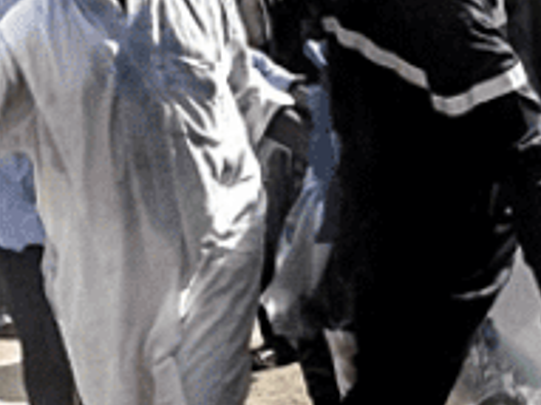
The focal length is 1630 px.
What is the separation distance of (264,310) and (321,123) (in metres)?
1.70

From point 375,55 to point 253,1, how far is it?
2.44m

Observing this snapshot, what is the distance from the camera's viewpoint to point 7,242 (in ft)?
14.4

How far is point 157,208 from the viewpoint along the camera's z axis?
3472mm

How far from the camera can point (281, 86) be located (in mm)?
4066

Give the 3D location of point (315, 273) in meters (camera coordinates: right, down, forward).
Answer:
(0.10, 0.16, 3.58)

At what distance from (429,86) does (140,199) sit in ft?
2.45

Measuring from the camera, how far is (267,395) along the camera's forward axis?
580 cm

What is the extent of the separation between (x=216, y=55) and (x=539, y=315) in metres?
1.05

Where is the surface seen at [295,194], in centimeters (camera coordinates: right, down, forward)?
(7, -2, 440)

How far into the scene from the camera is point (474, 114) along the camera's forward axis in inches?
121

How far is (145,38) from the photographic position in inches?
138

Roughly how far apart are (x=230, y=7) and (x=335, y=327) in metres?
0.84

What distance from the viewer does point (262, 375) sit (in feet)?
20.3

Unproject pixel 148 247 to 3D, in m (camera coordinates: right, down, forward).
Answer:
(-0.26, 0.10, 3.47)

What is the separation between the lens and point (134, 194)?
3466 mm

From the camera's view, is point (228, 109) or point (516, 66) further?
point (228, 109)

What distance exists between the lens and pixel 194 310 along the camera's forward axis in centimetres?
348

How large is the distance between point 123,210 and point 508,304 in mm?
1047
